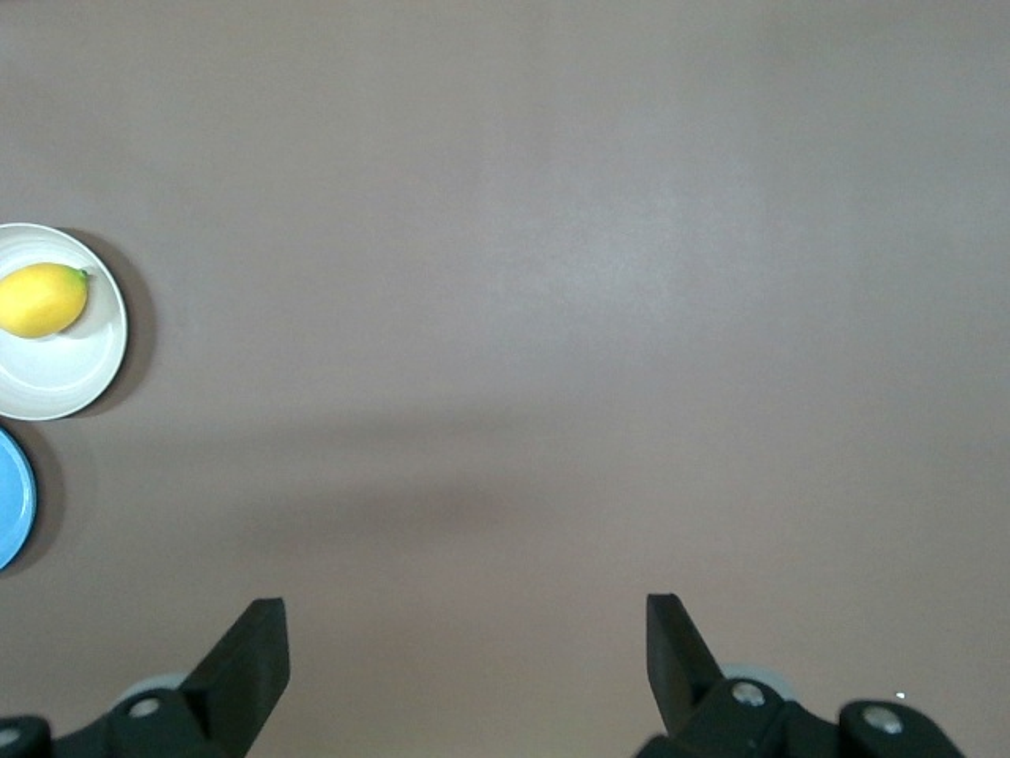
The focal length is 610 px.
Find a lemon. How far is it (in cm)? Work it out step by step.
Location: (43, 299)
Opposite edges: (44, 264), (44, 335)
Apparent size = 335 - 264 = 71 px
Physical size ~ 6.9 cm
Distance = focal length * physical size / apparent size = 610 * 6.9 / 71 = 59.3 cm
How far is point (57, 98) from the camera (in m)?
0.612
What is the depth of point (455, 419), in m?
0.634
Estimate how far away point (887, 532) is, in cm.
63.4
